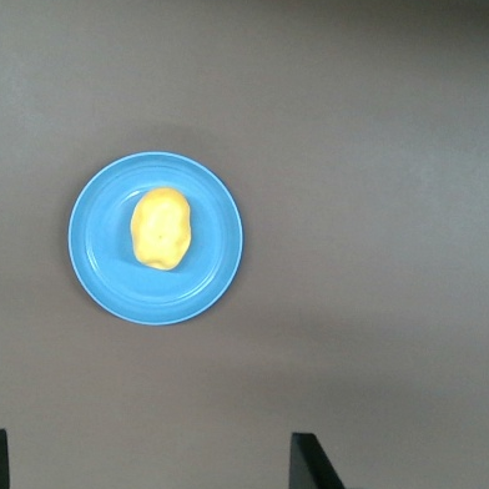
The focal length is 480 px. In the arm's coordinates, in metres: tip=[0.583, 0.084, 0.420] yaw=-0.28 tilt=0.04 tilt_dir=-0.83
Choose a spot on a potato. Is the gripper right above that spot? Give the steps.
Potato: at (160, 228)
Going straight down, the gripper lands at: (162, 271)
Offset right in the picture ~ -0.001 m
Offset up in the picture ~ 0.053 m
Picture right, in the arm's axes = (cos(yaw), sin(yaw)) = (cos(-0.28), sin(-0.28)) = (0.961, -0.276)
Picture up, in the arm's axes = (-sin(yaw), cos(yaw)) = (0.276, 0.961)
Move = offset right * picture right + offset up * picture up = -0.001 * (0.961, -0.276) + 0.053 * (0.276, 0.961) = (0.014, 0.051) m
Goal = tip + move = (0.583, 0.084) + (0.014, 0.051) = (0.597, 0.135) m
Length of the move = sqrt(0.014**2 + 0.051**2) = 0.053 m
Lined up (within 0.02 m)? 0.053 >= 0.02, so no
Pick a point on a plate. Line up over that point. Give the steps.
Plate: at (96, 235)
Going straight down, the gripper lands at: (162, 271)
Offset right in the picture ~ -0.075 m
Offset up in the picture ~ 0.045 m
Picture right, in the arm's axes = (cos(yaw), sin(yaw)) = (cos(-0.28), sin(-0.28)) = (0.961, -0.276)
Picture up, in the arm's axes = (-sin(yaw), cos(yaw)) = (0.276, 0.961)
Move = offset right * picture right + offset up * picture up = -0.075 * (0.961, -0.276) + 0.045 * (0.276, 0.961) = (-0.060, 0.064) m
Goal = tip + move = (0.583, 0.084) + (-0.060, 0.064) = (0.523, 0.148) m
Length of the move = sqrt((-0.060)**2 + 0.064**2) = 0.088 m
Lined up before the move (within 0.02 m)? 0.088 >= 0.02, so no
